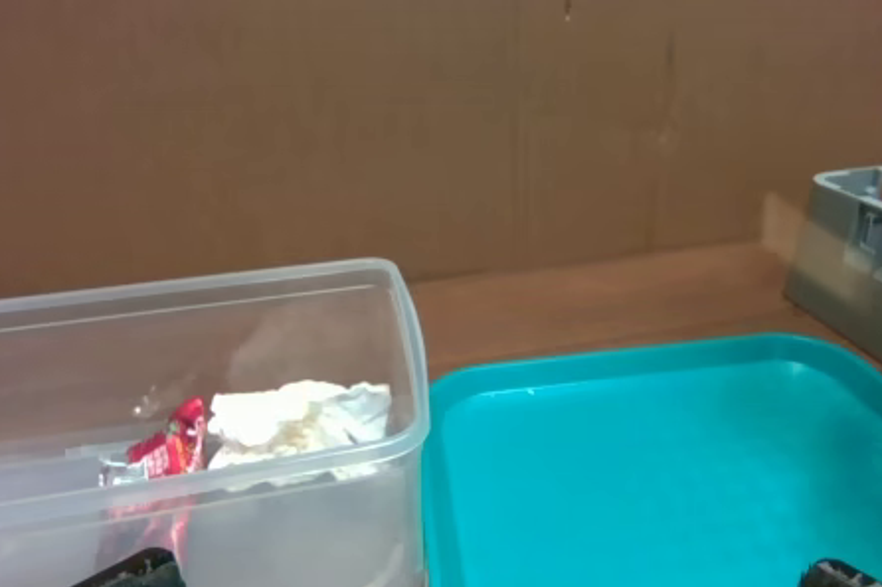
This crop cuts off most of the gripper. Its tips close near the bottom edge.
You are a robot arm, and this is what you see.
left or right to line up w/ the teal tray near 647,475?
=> Right.
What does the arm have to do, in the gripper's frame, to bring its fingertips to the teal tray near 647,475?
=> Right: 8.7cm, down: 14.8cm, forward: 22.7cm.
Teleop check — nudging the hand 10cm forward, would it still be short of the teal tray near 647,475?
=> Yes.
